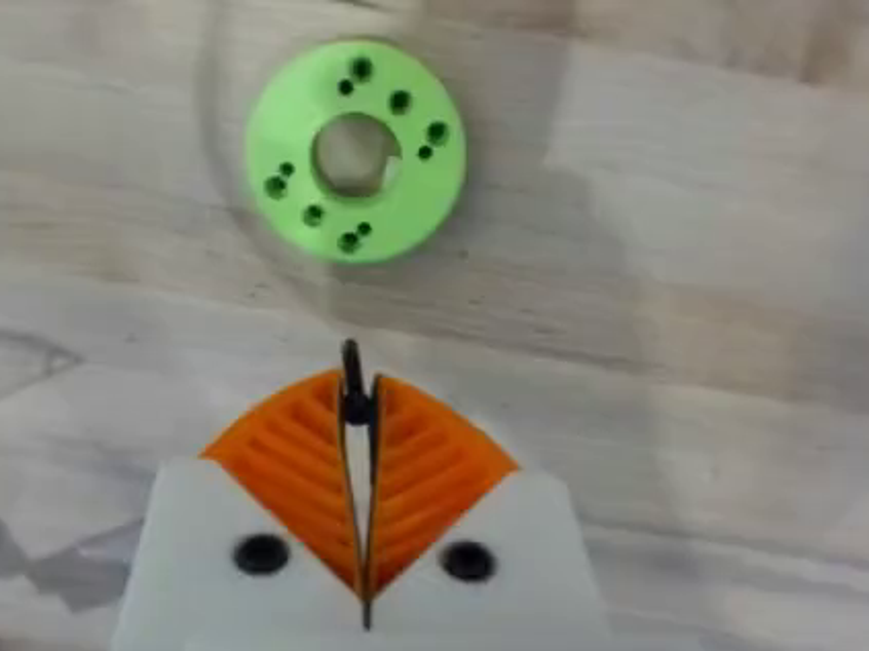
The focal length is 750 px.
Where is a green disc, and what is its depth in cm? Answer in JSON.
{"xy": [348, 79], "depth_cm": 29.1}
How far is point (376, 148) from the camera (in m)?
0.318
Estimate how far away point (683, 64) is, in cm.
30.2
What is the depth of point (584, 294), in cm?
34.8
